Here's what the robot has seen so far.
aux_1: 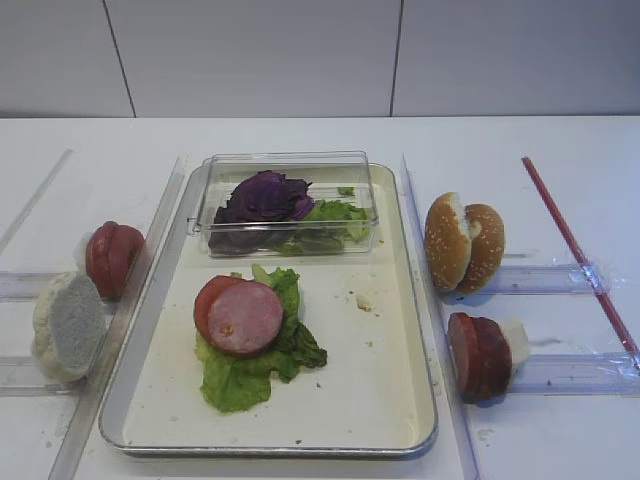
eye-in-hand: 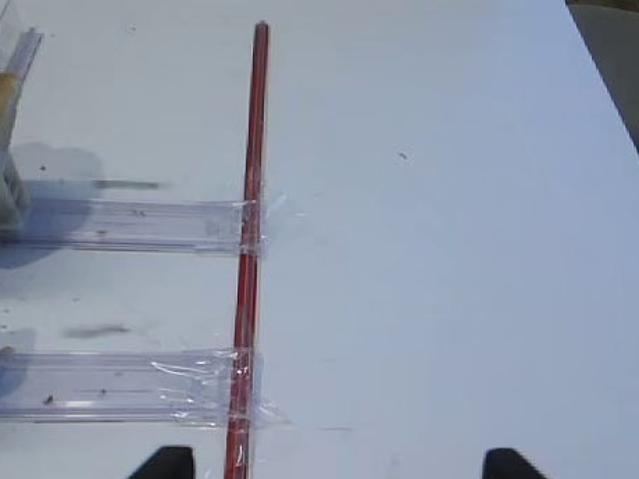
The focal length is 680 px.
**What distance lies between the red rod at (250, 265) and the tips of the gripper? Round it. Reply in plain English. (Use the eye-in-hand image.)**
Distance from the fingertips to the red rod at (250, 265): 25 centimetres.

